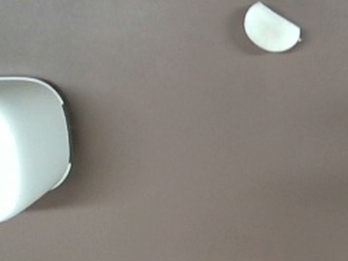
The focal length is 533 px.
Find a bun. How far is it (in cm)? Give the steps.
Location: (271, 29)
Edge pixels: (244, 15), (293, 46)
Size in the image = sqrt((293 - 244)^2 + (46 - 15)^2) = 58 px
Real size: about 6.5 cm
Depth = focal length * real size / size in the image = 533 * 6.5 / 58 = 59.7 cm
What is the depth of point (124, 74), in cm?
62.1
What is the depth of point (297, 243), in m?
0.659
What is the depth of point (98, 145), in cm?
63.4
